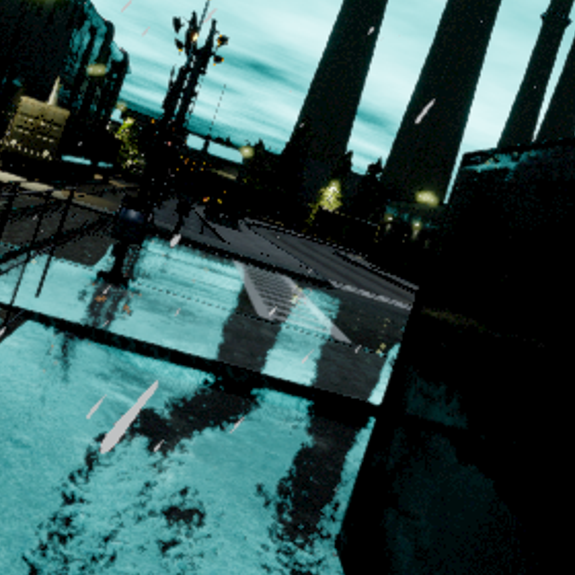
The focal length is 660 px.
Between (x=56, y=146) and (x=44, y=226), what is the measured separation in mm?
16406

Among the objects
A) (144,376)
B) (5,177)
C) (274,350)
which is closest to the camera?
(144,376)

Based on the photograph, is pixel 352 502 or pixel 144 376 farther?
pixel 144 376

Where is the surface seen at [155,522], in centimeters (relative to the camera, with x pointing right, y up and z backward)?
(-124, -222, -670)

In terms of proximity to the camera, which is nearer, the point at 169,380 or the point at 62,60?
the point at 169,380

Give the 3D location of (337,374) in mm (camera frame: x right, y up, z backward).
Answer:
(1036, -1678, -13274)

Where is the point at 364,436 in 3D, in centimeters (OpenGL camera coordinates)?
(135, -249, -1149)

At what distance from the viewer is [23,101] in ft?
117

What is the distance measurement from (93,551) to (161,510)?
1081mm

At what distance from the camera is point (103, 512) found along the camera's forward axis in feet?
21.7

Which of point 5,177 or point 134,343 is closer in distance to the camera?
point 134,343

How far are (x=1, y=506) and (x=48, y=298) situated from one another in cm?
664

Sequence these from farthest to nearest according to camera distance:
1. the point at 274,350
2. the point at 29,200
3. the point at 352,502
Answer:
the point at 29,200 → the point at 274,350 → the point at 352,502

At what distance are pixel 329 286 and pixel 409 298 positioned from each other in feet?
40.6

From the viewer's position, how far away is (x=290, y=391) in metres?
11.7

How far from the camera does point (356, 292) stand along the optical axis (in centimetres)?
3570

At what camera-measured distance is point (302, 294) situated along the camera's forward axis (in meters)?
26.9

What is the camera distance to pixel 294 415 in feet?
37.4

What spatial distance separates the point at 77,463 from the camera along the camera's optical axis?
276 inches

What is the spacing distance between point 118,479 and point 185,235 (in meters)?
26.7

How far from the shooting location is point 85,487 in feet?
22.3

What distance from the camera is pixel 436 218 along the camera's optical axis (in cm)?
6089

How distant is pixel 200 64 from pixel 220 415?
81.5 ft
